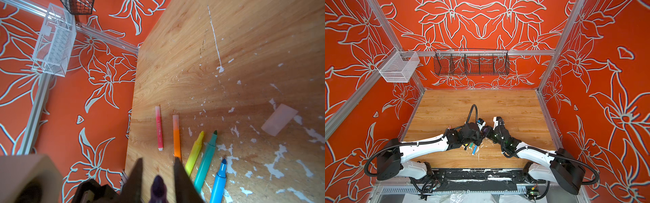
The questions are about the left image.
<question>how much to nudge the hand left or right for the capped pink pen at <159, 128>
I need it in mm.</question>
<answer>3 mm to the left to line up with the capped pink pen at <159, 128>.</answer>
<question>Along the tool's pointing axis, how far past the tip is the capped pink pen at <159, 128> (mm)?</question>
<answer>227 mm ahead.</answer>
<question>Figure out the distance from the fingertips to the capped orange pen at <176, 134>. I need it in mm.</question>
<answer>roughly 199 mm</answer>
